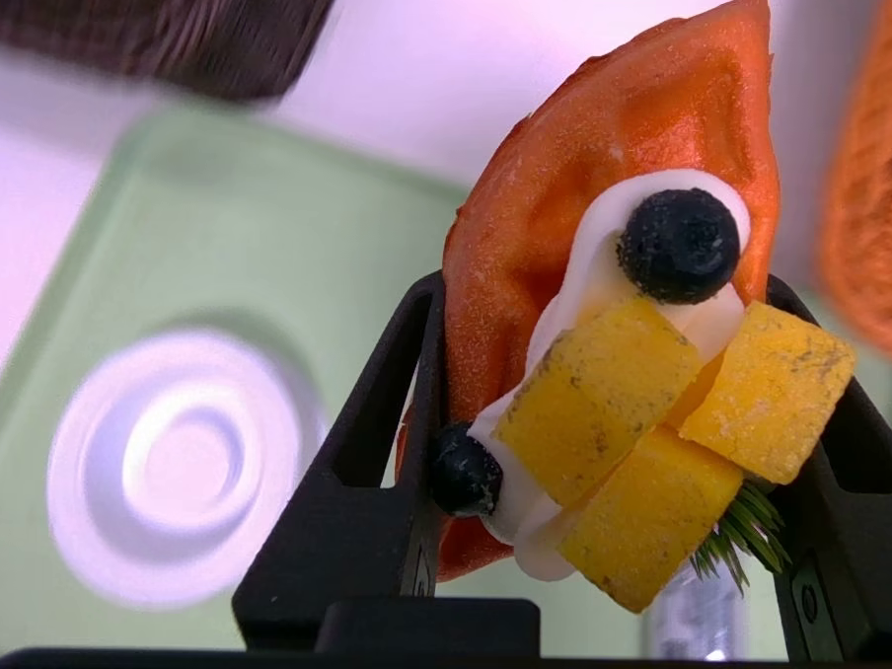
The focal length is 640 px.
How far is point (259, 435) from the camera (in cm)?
26.2
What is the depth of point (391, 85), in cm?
32.4
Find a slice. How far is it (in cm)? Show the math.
Location: (615, 371)
Edges: (523, 464), (666, 321)
Size in pixels = sqrt((666 - 523)**2 + (464 - 321)**2) = 202 px
Real size ~ 2.7 cm
Depth = focal length * real size / size in pixels = 640 * 2.7 / 202 = 8.6 cm
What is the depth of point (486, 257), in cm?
11.1
